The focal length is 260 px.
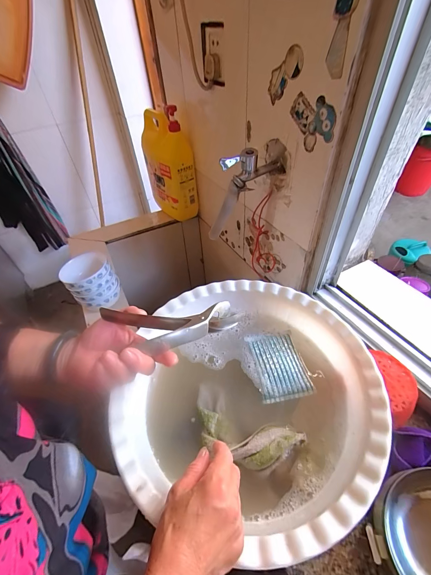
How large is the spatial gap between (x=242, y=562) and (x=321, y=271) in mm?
481

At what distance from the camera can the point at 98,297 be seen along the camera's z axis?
0.60 meters

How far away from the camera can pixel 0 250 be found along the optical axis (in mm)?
1494

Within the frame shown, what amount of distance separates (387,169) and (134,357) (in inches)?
22.20

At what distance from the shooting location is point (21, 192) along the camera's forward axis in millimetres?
1368

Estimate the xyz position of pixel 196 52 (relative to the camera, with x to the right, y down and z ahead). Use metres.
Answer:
(-0.039, -0.486, 0.545)

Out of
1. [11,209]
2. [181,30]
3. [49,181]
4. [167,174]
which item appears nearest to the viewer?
[181,30]

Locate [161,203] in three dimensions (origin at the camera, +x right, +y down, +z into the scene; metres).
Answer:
(-0.189, -0.293, 0.922)

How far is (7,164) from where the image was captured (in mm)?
1286

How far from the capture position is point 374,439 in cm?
31.9

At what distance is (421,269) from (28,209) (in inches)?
80.51

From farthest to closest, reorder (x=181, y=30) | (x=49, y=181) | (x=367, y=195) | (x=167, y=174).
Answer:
(x=49, y=181) > (x=167, y=174) > (x=181, y=30) > (x=367, y=195)

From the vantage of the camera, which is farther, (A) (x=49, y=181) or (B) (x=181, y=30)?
(A) (x=49, y=181)

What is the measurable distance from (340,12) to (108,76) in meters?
1.25

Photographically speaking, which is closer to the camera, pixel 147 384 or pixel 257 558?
pixel 257 558

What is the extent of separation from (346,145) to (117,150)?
145.8 cm

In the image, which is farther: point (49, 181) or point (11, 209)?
point (49, 181)

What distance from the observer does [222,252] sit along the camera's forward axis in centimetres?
106.6

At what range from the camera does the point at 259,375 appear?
441 mm

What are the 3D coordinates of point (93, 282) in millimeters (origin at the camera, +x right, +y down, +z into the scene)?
(-264, -11, 571)

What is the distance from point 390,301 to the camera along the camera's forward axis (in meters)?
0.65

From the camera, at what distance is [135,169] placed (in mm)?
1538

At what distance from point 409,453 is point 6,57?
1.71 m
